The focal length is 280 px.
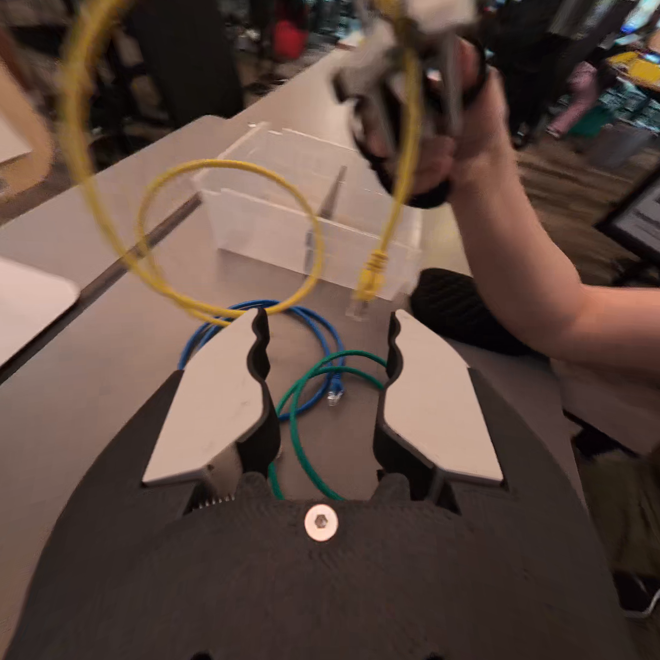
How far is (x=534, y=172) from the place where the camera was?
108.31 inches

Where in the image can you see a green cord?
[296, 428]

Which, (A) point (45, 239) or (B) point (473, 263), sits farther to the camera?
(A) point (45, 239)

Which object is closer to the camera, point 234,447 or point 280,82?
point 234,447

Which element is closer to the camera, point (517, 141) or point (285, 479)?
point (285, 479)

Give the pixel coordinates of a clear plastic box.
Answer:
(285, 228)

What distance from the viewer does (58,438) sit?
238 mm

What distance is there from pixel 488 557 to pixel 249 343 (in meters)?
0.086

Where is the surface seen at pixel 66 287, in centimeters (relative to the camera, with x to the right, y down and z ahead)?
(-30.5, -4.9, 32.1)

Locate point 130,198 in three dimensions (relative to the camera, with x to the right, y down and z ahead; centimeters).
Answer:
(-31.3, -20.7, 43.6)

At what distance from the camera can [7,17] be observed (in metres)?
1.755

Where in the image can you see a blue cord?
[325, 342]

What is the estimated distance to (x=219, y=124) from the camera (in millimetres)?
640

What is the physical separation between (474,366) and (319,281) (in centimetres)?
24.0

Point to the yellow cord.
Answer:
(228, 164)

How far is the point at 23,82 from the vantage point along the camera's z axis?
6.335ft

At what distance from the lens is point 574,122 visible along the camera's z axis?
11.073ft

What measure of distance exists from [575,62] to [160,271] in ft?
7.337

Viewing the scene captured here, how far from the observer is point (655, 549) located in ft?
0.905

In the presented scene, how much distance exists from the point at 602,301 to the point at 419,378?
0.373 meters

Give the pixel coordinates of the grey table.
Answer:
(89, 375)

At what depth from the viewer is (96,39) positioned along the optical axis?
0.346 ft
